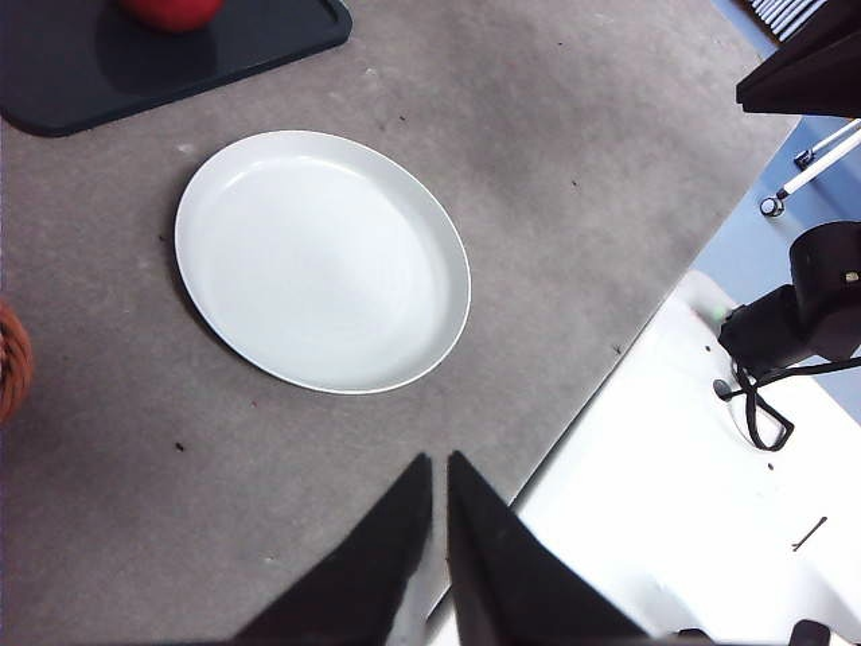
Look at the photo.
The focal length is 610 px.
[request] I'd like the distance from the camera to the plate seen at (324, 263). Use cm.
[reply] 39.4 cm
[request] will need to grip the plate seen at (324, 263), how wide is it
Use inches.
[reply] 7.4 in
